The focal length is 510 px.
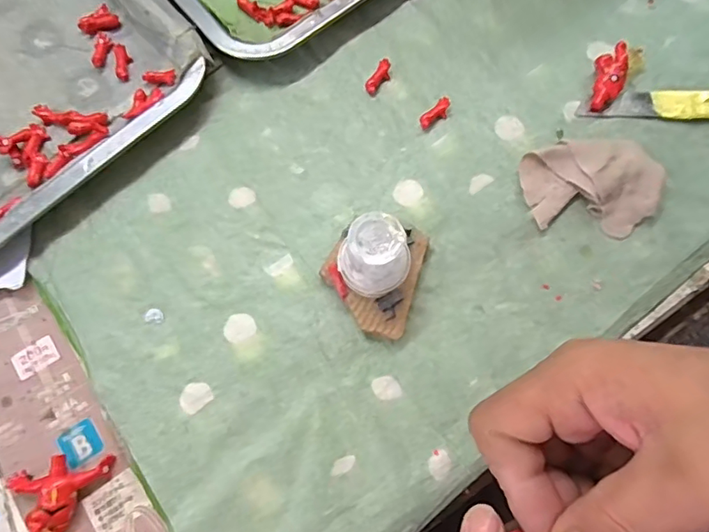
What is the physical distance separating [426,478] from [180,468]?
12.7 centimetres

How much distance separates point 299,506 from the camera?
10.10 inches

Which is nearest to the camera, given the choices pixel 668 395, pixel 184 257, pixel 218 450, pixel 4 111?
pixel 668 395

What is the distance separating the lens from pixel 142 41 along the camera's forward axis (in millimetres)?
336

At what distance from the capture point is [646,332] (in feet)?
0.931

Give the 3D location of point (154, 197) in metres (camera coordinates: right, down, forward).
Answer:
(-0.120, -0.041, 0.306)

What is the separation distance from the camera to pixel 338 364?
0.902 ft

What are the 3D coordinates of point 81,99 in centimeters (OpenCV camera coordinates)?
(-17.5, -10.7, 32.5)

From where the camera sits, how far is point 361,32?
0.339 m

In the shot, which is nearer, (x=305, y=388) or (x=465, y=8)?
(x=305, y=388)

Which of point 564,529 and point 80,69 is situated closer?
point 564,529

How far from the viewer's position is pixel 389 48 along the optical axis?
1.094 feet

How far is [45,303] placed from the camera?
289mm

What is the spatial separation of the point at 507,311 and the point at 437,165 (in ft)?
0.321

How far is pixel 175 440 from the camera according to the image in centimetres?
26.5

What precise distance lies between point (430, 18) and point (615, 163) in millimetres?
154

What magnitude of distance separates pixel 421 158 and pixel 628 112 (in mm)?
132

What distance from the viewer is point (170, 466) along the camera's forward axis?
26.1cm

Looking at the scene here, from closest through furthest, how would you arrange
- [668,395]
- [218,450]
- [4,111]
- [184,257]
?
1. [668,395]
2. [218,450]
3. [184,257]
4. [4,111]

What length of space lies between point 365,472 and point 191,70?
0.252 m

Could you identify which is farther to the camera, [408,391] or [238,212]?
[238,212]

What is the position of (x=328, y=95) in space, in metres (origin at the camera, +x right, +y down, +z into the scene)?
(-0.017, -0.109, 0.325)

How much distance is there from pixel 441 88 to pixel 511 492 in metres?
0.240
